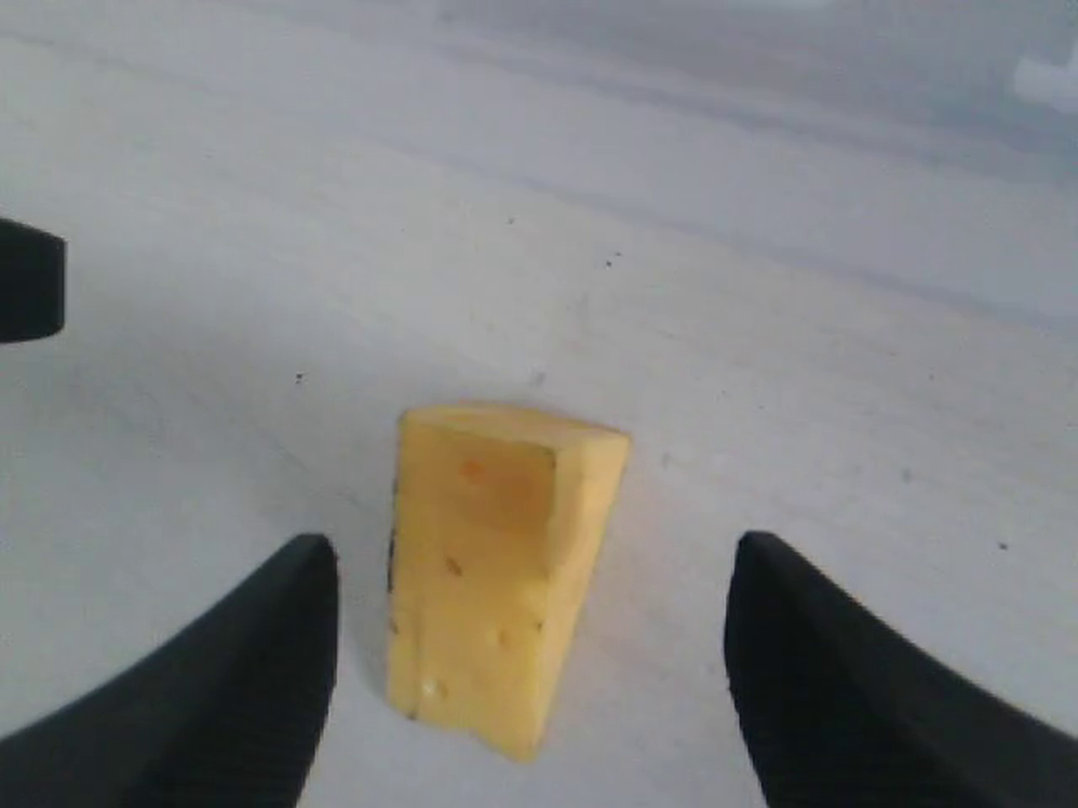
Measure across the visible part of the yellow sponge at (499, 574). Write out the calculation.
True size: about 4.1 cm
Opposite edges: (392, 542), (584, 601)
Size in the image = sqrt((584 - 392)^2 + (601 - 542)^2) = 201 px
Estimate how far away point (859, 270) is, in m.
0.188
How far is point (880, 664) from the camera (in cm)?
8.3
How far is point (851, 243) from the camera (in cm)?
19.1
